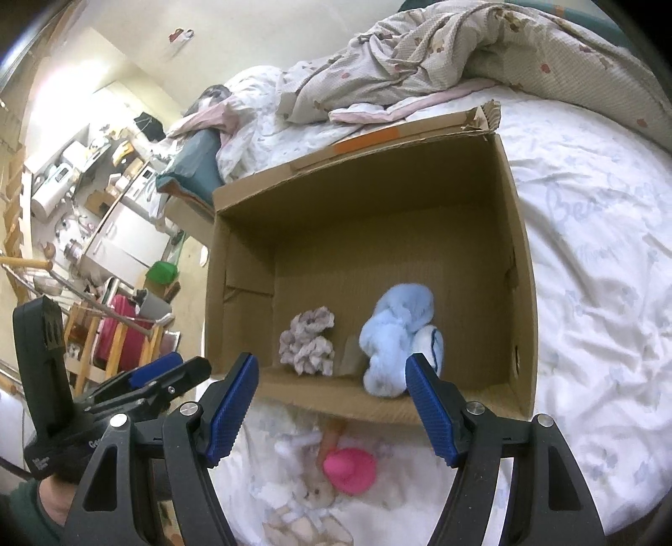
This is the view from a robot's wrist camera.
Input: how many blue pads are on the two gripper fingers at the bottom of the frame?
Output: two
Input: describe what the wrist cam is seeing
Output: A gripper with two black fingers is held over a bed, facing an open box with a fluffy item and a crumpled item inside, with a cluttered room off to the left.
Input: From the camera, how far is the beige scrunchie at pixel (308, 347) (centimeters)? Leave out the unit.
Output: 25.2
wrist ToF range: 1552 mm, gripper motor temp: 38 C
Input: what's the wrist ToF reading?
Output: 1552 mm
Input: Need depth of the light blue fluffy cloth at pixel (391, 336) from the camera. Give it in centimeters. Leave out the unit.
Output: 17.9
Input: Work out how far the pink soft toy at pixel (351, 471) is from the camera's viewpoint. Give it in centimeters. Leave out the unit.
Output: 18.1
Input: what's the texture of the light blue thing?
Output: soft and fluffy
Input: I want to know how far the open cardboard box at pixel (378, 219) is from the spot at pixel (285, 446). Give it in centimeters. Leave out the unit.
Output: 25.0
